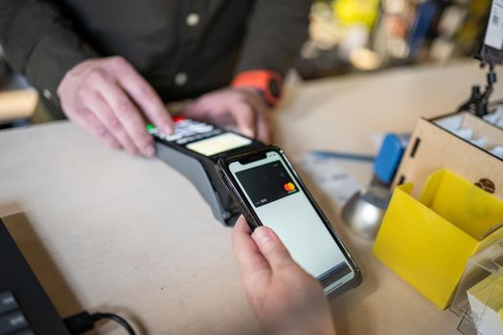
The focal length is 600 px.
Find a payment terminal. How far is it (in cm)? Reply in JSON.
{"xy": [203, 159], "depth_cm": 63.7}
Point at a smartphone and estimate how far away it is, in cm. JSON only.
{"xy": [289, 214], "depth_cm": 58.5}
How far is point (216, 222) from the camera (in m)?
0.64
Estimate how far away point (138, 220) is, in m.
0.63
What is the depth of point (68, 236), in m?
0.60
